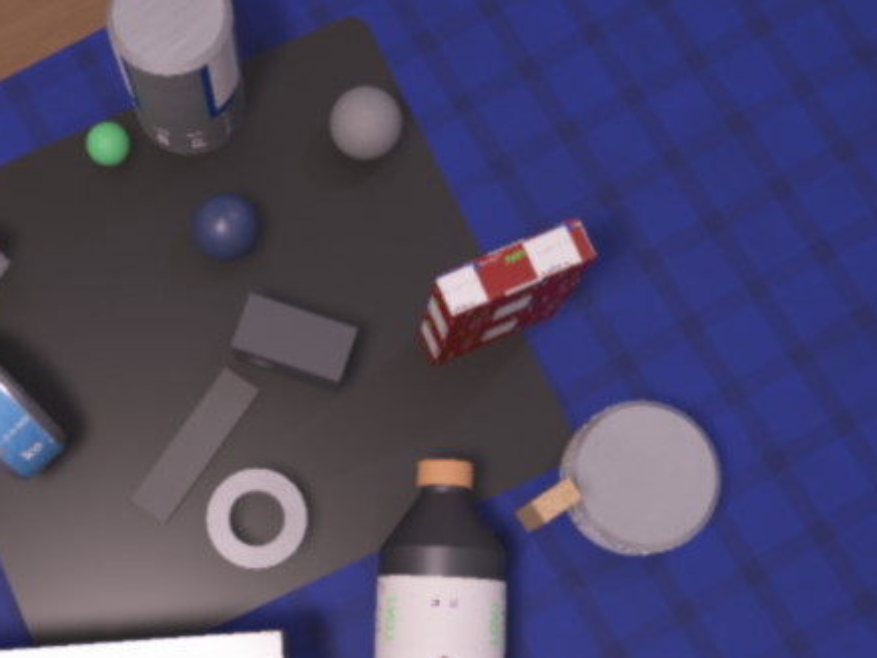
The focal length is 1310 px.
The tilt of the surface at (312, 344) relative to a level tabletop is 0 deg.
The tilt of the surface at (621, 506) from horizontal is 0 deg.
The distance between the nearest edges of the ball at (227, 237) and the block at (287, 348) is 1 inch.
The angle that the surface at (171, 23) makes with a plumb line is 90 deg.
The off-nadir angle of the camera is 14 deg.
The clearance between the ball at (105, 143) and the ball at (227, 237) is 2 inches.
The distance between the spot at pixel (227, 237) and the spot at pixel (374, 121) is 4 inches.
